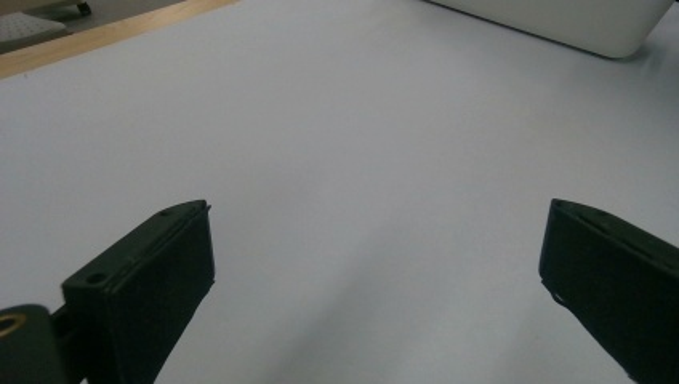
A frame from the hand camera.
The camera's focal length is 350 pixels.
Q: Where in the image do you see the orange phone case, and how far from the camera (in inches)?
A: Not found
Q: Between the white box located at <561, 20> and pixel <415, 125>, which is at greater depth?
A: The white box located at <561, 20>
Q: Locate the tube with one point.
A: Not in frame
